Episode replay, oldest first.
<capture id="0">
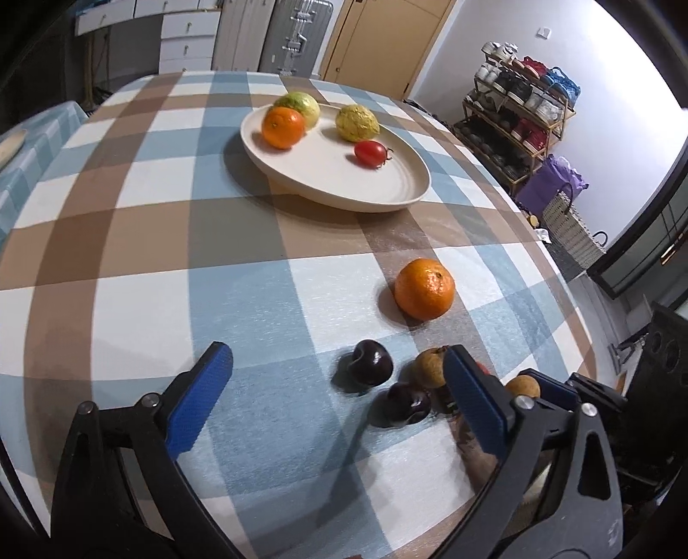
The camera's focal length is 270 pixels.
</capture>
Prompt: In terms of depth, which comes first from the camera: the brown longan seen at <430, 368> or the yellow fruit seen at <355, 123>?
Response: The brown longan.

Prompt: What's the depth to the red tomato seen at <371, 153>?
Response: ~25.6 cm.

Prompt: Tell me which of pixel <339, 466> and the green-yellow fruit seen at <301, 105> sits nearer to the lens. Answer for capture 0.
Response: Pixel <339, 466>.

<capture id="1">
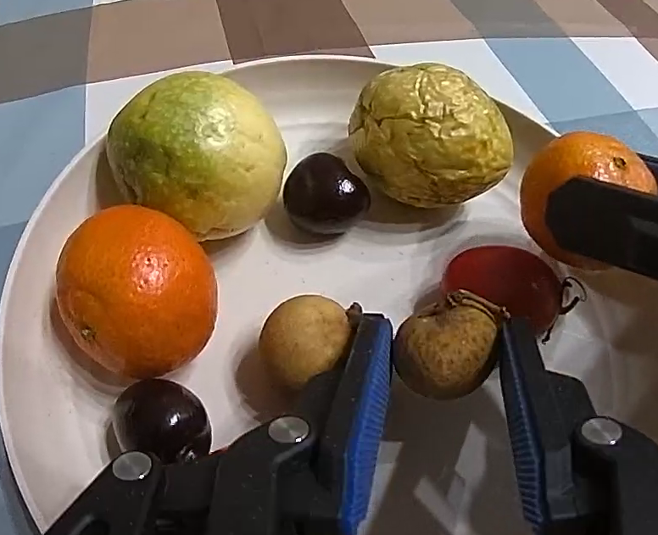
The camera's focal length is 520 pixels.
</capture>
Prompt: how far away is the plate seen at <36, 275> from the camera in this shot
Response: ~12.7 cm.

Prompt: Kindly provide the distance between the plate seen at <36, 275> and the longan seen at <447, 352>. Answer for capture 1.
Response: ~10.9 cm.

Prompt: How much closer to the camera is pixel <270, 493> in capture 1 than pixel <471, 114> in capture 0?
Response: 147.4 cm.

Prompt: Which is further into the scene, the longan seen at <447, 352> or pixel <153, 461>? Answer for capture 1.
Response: The longan seen at <447, 352>.

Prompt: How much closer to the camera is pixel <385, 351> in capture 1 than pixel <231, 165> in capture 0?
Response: 9.7 cm.

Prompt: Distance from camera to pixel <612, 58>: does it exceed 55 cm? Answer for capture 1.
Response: No.

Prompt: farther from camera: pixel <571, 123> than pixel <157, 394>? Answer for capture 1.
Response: Yes.

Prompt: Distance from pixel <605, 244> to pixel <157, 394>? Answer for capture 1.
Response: ~10.9 cm.

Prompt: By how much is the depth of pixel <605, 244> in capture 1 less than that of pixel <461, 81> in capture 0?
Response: 157.8 cm.

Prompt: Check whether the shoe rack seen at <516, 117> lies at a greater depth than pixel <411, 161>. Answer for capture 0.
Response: Yes.

